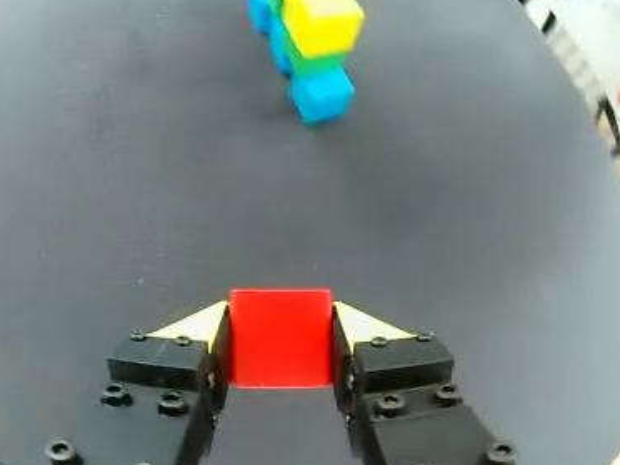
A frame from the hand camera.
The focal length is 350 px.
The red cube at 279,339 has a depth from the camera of 11.2 centimetres.
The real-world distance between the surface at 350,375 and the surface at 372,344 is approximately 1.0 centimetres.
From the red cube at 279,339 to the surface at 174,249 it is 11.6 centimetres.
